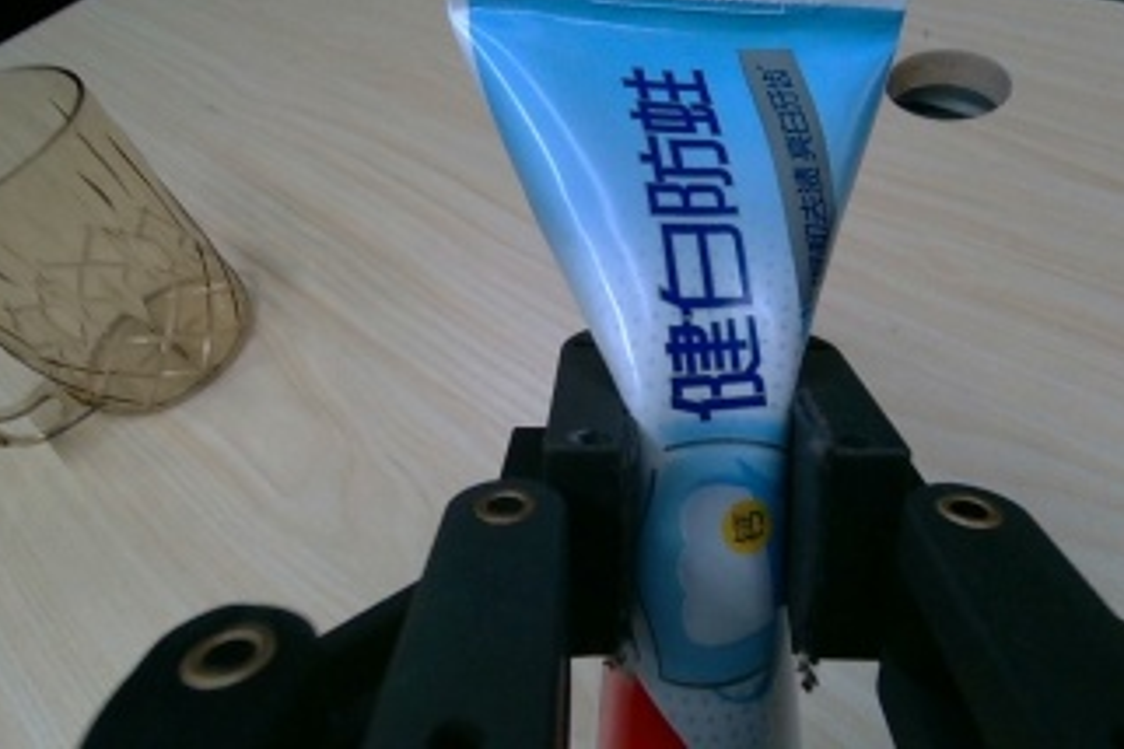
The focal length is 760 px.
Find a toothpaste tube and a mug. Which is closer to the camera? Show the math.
Toothpaste tube: at (677, 68), depth: about 9.1 cm
Mug: at (40, 236), depth: about 21.8 cm
Depths: 9.1 < 21.8
Answer: toothpaste tube
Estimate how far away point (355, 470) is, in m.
0.25
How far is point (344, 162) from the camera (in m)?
0.35
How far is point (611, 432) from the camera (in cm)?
7.8
